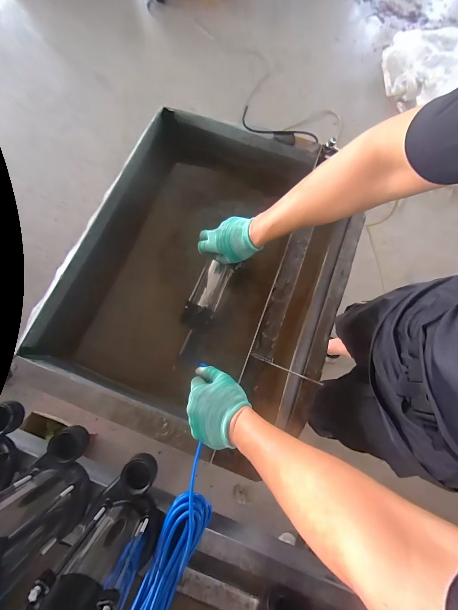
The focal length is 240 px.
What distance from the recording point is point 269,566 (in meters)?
0.409

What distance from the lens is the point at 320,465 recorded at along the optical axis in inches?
9.87

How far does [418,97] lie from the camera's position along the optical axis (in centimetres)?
158.0

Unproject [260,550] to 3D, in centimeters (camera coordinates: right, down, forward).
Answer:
(5.5, 43.1, 42.1)

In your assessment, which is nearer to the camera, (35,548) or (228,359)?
(35,548)

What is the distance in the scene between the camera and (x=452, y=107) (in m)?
0.227

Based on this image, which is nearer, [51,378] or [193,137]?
[51,378]

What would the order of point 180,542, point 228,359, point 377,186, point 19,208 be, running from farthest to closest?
point 19,208 > point 228,359 > point 180,542 > point 377,186

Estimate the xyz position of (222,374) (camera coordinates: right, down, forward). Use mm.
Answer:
(-12, 122, 422)

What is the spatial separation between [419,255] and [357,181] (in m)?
1.423

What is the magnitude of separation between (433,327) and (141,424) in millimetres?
490

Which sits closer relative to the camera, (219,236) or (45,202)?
(219,236)

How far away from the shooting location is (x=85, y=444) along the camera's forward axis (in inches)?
16.66

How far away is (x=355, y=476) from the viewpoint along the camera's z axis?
0.771 ft

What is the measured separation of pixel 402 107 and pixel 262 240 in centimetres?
199.0

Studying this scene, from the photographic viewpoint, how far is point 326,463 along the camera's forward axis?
255 millimetres

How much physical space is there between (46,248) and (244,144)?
1.271m

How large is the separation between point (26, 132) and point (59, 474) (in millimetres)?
1709

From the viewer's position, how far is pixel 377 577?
6.24 inches

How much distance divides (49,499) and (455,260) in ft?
6.296

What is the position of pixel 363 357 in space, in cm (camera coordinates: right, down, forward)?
(30.4, 12.0, 54.2)

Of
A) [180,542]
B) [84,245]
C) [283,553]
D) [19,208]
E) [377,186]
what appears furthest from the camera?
[19,208]

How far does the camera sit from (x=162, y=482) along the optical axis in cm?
98.0
